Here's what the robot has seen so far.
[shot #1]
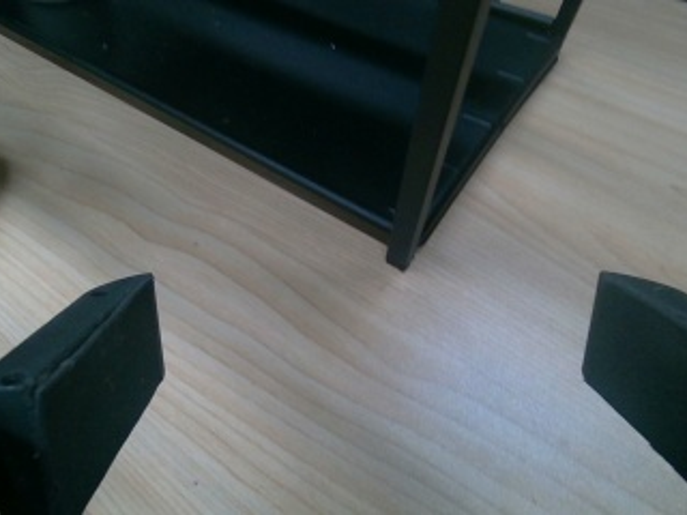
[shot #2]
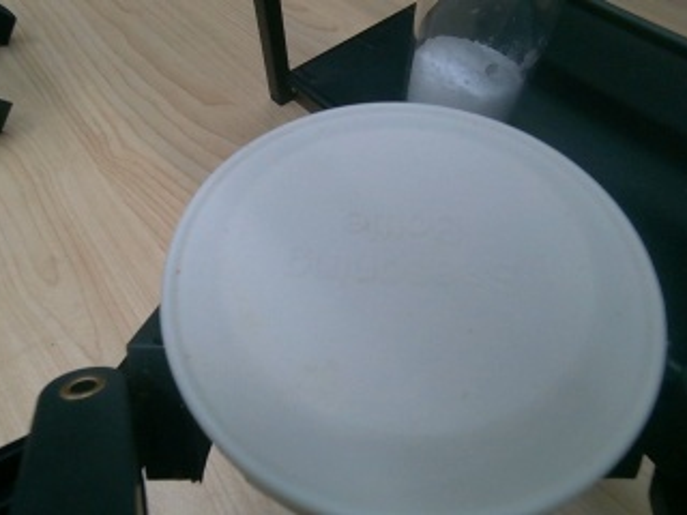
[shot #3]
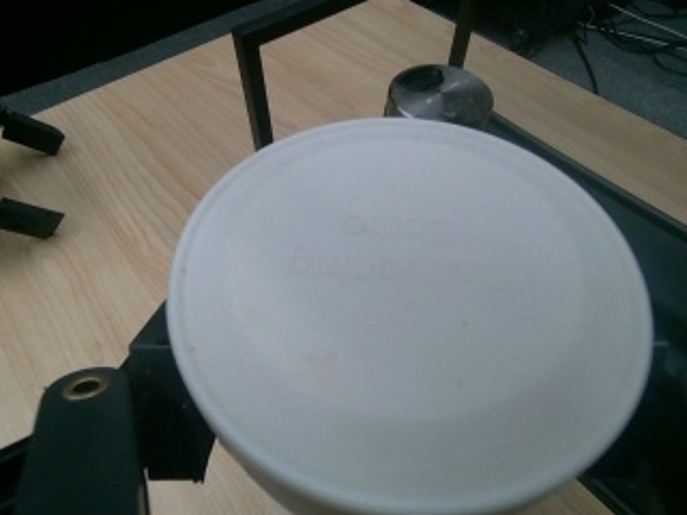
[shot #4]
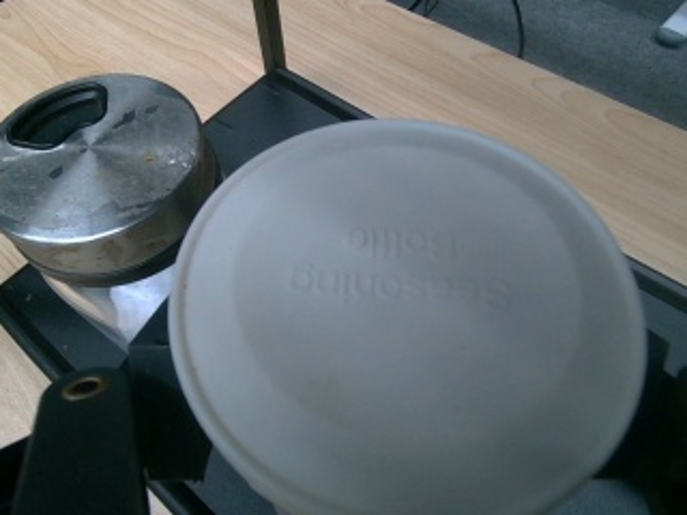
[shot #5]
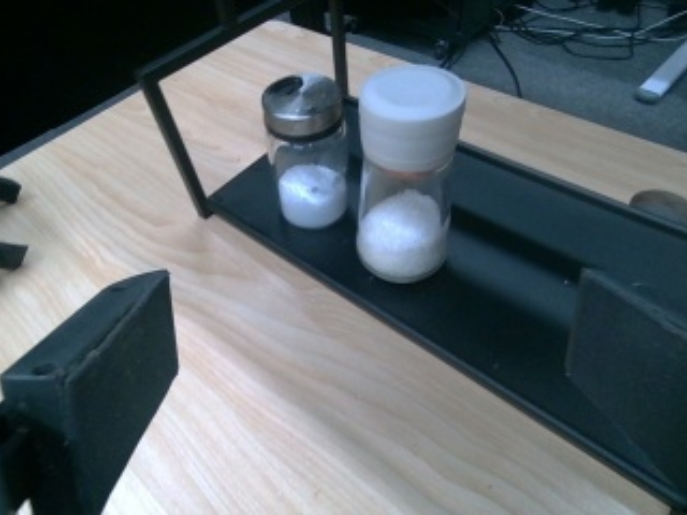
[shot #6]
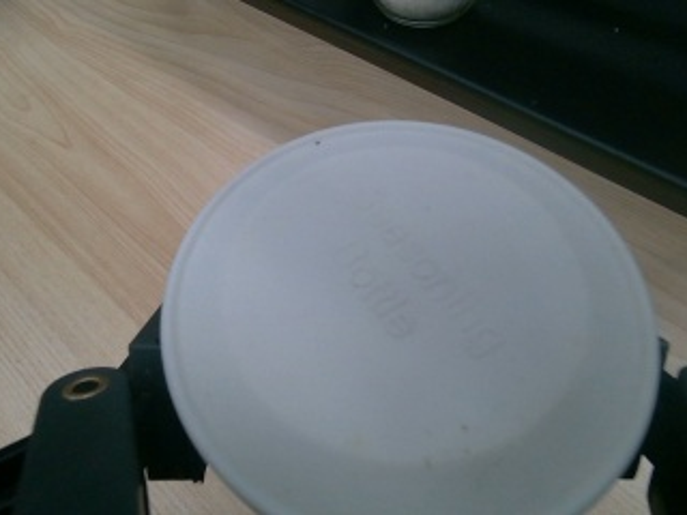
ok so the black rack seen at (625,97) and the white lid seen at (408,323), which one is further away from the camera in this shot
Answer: The black rack.
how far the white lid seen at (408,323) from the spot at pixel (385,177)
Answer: 2.8 cm.
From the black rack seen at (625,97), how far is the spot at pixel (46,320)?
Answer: 30.4 cm.
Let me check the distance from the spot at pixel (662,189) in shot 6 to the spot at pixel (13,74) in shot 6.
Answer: 37.4 cm.
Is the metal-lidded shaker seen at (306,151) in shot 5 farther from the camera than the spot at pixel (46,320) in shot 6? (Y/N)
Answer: Y.
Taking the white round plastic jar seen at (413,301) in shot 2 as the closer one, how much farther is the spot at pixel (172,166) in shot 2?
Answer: 17.2 cm.
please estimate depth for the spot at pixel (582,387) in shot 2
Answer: 6.5 cm.
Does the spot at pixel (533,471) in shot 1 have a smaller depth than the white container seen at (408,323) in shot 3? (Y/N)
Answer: N.
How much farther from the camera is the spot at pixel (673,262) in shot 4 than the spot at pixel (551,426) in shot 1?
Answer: 5.8 cm.
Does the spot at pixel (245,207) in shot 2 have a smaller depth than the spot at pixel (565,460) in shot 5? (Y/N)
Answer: Y.
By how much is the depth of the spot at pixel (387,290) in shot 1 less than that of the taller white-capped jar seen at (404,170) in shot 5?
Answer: 5.8 cm.
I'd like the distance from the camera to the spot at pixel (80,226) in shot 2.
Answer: 22.2 cm.
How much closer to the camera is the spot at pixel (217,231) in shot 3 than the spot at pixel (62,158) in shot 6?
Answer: 17.4 cm.
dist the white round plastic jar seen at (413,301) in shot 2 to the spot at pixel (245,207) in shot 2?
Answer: 3.2 cm.
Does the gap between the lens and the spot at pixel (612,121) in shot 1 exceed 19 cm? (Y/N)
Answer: Y.
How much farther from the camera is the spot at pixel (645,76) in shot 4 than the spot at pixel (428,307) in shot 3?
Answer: 118.3 cm.
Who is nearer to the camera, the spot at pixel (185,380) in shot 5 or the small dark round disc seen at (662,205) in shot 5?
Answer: The spot at pixel (185,380) in shot 5.
